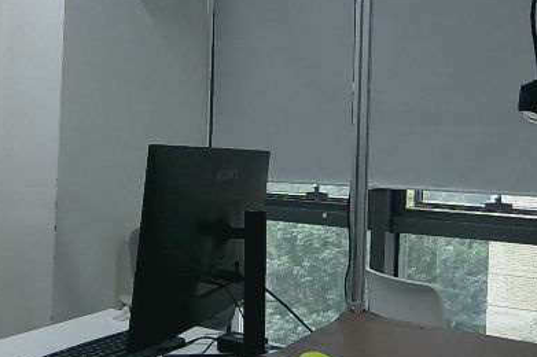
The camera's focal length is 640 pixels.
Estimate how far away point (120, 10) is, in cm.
251.9
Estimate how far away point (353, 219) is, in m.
1.361
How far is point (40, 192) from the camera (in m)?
2.273
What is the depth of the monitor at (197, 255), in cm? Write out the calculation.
Real size ≈ 31.2 cm
Edges: (196, 324), (200, 147)
Apparent size = √((200 - 196)² + (324 - 147)²) = 177 px
Distance = focal length × real size / apparent size = 640 × 31.2 / 177 = 112.8 cm
